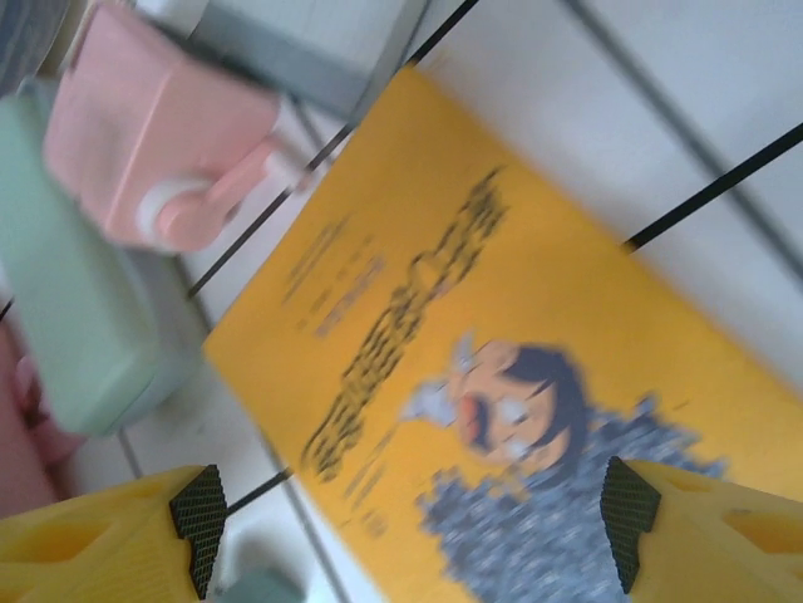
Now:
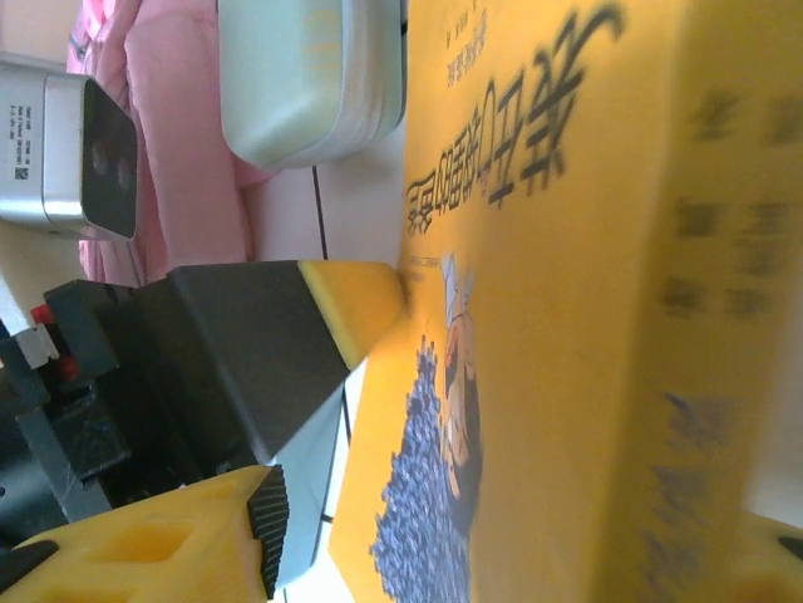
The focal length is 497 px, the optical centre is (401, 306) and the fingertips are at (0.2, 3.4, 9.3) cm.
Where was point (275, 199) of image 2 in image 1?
[84, 467]
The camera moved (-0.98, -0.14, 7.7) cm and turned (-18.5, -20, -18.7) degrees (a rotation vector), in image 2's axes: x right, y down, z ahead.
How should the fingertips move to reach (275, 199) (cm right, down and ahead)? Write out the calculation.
Match in image 1: (84, 467)
Lens distortion: small, but the parallax is too slight for a reliable depth
Depth by eye ≈ 27.2 cm
Right of the camera = (x - centre x) × depth / focal length = (275 - 401) × 27.2 / 497 = -6.9 cm
Down from the camera = (y - centre y) × depth / focal length = (199 - 306) × 27.2 / 497 = -5.9 cm
Offset = (right, down, depth) - fingertips = (-6.9, -5.9, 27.2) - (0.2, 3.4, 9.3) = (-7.1, -9.3, 17.9) cm
If I closed now, would that point be between the fingertips? no
